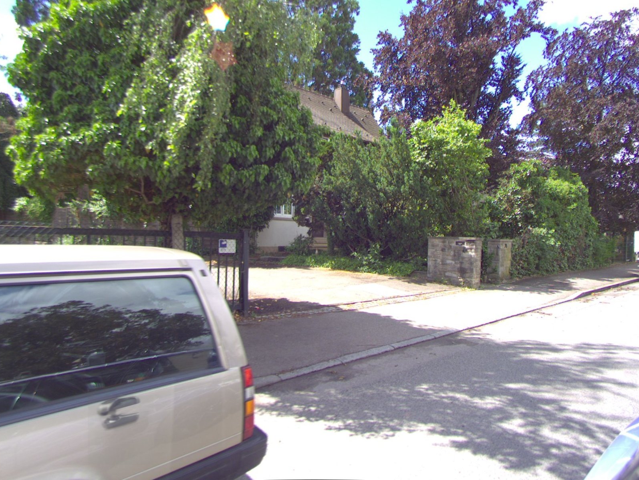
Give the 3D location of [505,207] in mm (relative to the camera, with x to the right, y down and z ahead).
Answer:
(7165, -1191, 15326)

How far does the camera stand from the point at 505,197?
1531 cm

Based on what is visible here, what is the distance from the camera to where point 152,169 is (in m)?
4.62

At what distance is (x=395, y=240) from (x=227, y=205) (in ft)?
27.8

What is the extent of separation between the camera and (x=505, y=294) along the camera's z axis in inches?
392

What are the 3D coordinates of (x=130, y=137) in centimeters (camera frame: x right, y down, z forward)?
(-216, -113, 451)

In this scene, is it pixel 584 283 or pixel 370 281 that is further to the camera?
pixel 584 283

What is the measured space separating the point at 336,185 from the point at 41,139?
9204 mm

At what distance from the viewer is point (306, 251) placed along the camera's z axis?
15.4 meters

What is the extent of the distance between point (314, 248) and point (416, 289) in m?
6.64

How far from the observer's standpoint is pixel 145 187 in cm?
613

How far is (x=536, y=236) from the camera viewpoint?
13.3 metres

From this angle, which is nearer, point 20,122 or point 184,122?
point 184,122

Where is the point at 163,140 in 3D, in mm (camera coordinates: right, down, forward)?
(-1562, -964, 3960)

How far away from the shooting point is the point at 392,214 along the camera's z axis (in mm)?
12687

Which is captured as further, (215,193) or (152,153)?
(215,193)

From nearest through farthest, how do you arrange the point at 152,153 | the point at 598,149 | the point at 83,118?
the point at 152,153, the point at 83,118, the point at 598,149

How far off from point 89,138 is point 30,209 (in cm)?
2145

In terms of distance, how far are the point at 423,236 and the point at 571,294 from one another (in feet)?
13.6

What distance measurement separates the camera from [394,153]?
39.3ft

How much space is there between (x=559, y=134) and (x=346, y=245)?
15102 millimetres

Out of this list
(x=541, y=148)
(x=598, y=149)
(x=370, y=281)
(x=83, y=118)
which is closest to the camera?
(x=83, y=118)

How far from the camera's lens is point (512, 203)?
15.5 meters
